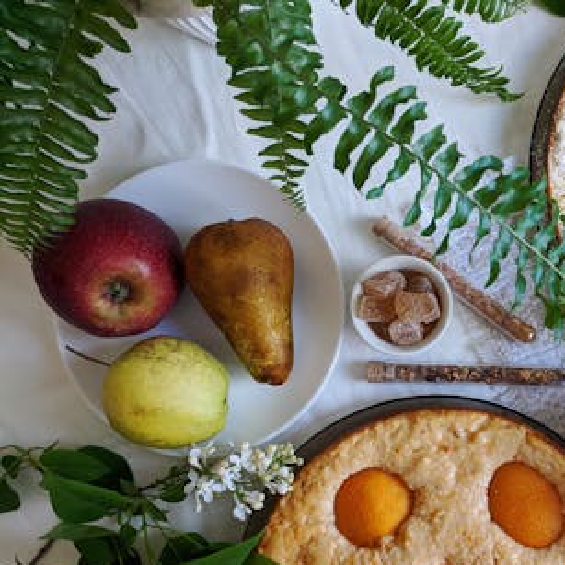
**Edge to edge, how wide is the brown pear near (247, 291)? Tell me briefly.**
Looks like 5.6 cm.

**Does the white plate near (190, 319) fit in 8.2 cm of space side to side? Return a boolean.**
false

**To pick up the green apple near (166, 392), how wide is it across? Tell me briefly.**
My estimate is 7.0 cm.

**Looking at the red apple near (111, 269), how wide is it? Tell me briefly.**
Something like 8.4 cm.

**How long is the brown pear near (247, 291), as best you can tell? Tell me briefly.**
About 10.0 cm.

